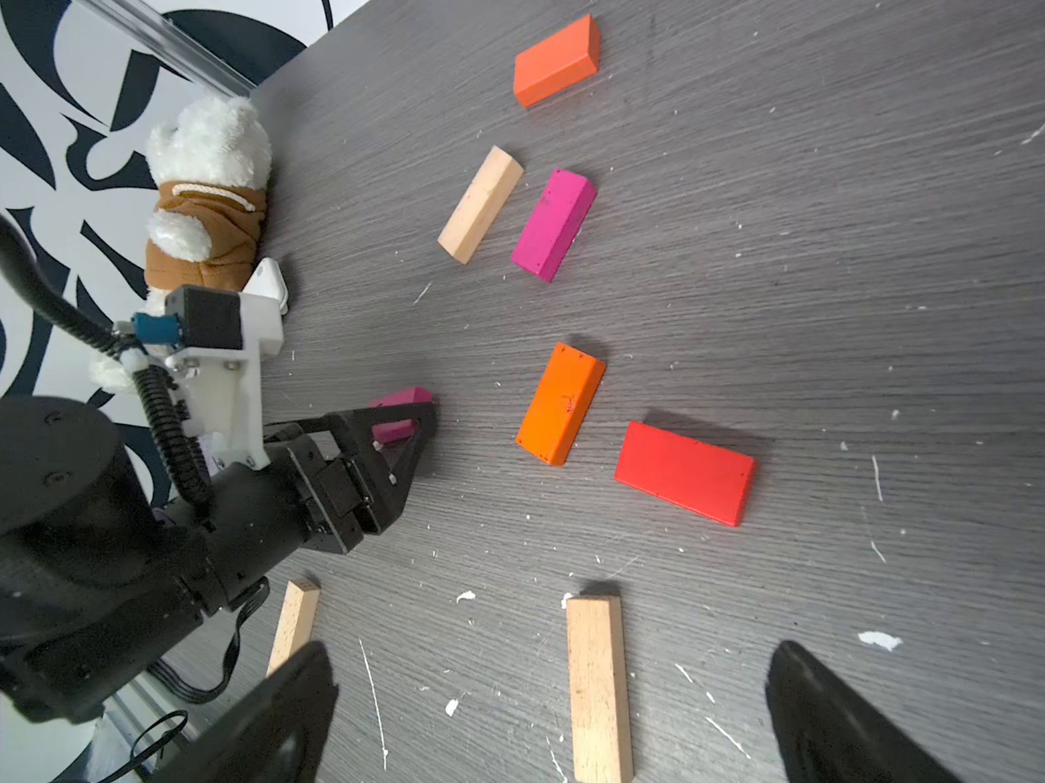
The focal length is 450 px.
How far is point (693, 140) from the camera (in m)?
0.250
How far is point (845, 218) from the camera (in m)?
0.201
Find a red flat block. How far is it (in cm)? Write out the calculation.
Pixel: (684, 472)
Edge pixels: (620, 454), (750, 495)
Size in pixels = sqrt((750 - 620)^2 + (495 - 454)^2) = 136 px
True size: about 6.2 cm
Distance from the camera = focal length * true size / size in pixels = 450 * 6.2 / 136 = 20.5 cm
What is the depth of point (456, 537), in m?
0.296
